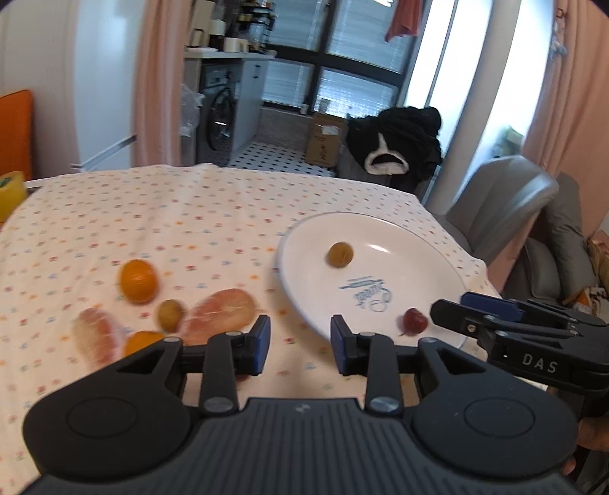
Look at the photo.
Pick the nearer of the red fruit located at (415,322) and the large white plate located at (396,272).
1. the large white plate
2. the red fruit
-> 2. the red fruit
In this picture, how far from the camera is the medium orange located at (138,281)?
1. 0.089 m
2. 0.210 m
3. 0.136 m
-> 2. 0.210 m
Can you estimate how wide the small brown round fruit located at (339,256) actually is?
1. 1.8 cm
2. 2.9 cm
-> 2. 2.9 cm
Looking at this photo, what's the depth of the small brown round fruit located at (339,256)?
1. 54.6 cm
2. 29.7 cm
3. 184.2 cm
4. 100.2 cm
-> 2. 29.7 cm
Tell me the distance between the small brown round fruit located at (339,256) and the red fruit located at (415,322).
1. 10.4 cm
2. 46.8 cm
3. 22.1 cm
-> 1. 10.4 cm
